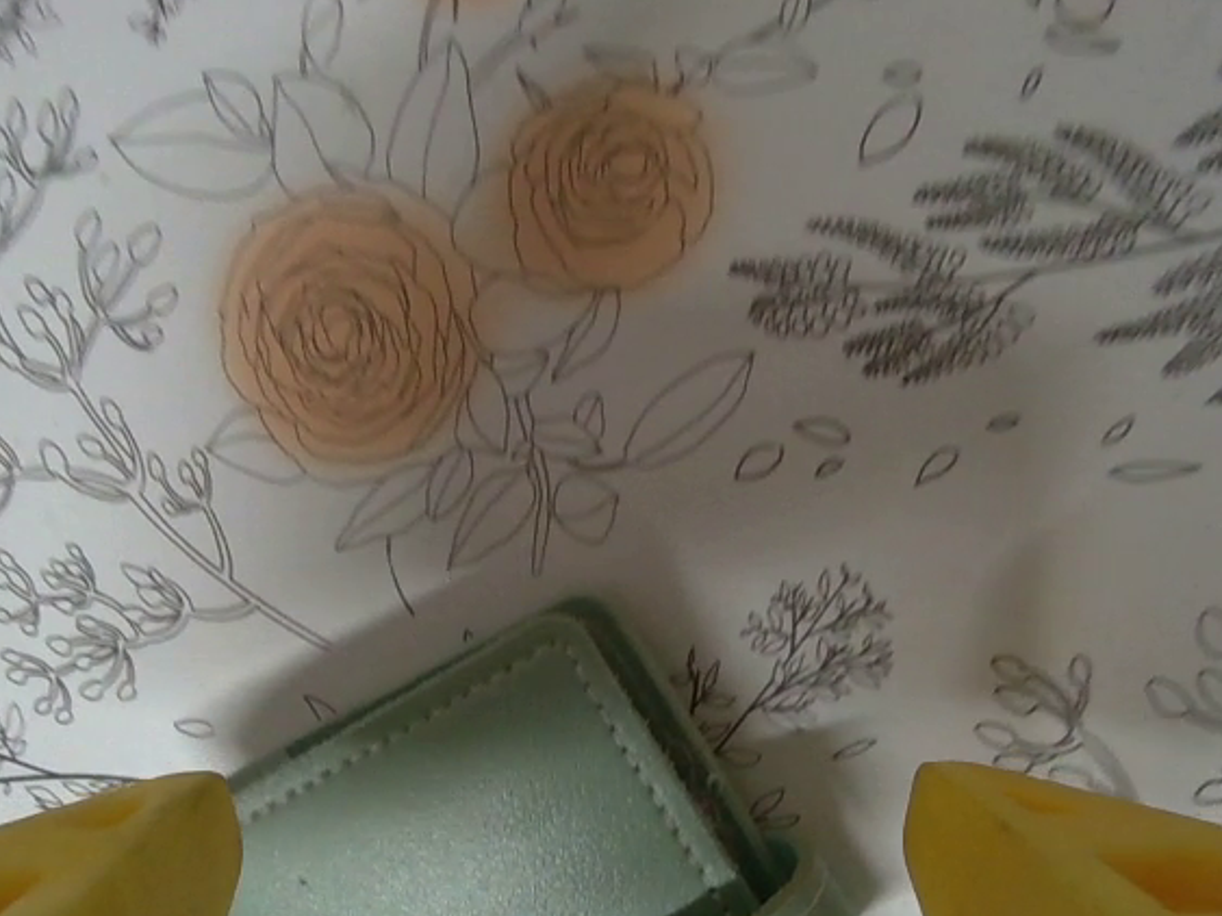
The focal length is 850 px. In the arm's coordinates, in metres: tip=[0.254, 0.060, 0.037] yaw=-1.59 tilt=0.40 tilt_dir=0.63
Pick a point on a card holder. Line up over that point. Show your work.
Card holder: at (519, 830)
Spot straight below the gripper: (591, 767)
Error right in the picture ≈ -0.010 m
Error up in the picture ≈ -0.009 m
Picture right, in the arm's axes = (cos(yaw), sin(yaw)) = (cos(-1.59), sin(-1.59)) = (-0.019, -1.000)
Picture up, in the arm's axes = (-sin(yaw), cos(yaw)) = (1.000, -0.019)
Move = error right × picture right + error up × picture up = -0.010 × (-0.019, -1.000) + (-0.009) × (1.000, -0.019) = (-0.009, 0.010) m
Target = tip + move = (0.254, 0.060) + (-0.009, 0.010) = (0.245, 0.070) m
Length of the move = √((-0.009)² + 0.010²) = 0.013 m
Lined up before the move (within 0.02 m)? 0.013 < 0.02, so yes
